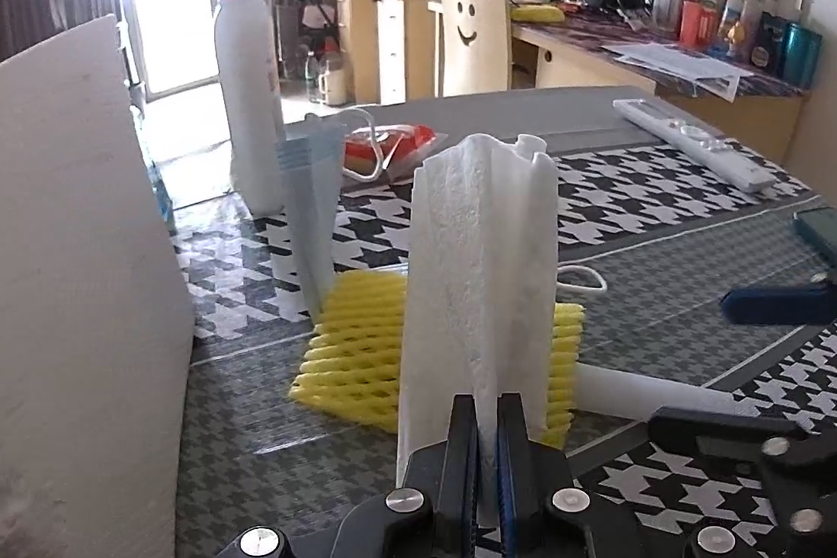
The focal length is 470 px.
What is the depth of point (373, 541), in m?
0.064
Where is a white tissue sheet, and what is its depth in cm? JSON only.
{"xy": [482, 235], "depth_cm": 12.9}
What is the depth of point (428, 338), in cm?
12.5
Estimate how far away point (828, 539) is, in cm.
7.8
